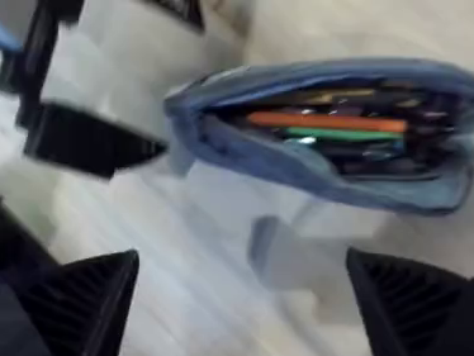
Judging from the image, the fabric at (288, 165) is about 22.3 cm long.
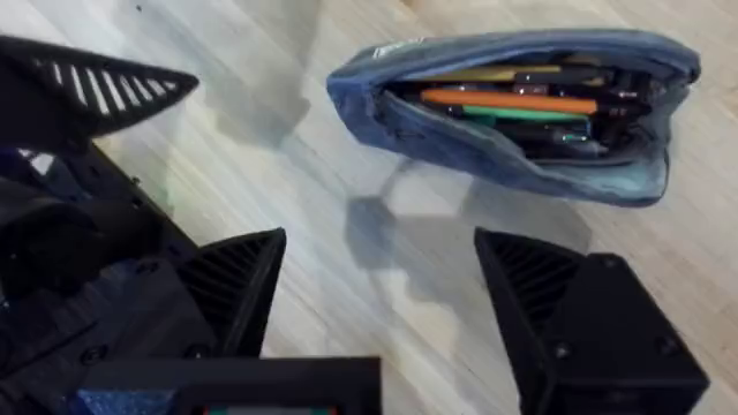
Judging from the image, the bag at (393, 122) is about 23.3 cm long.
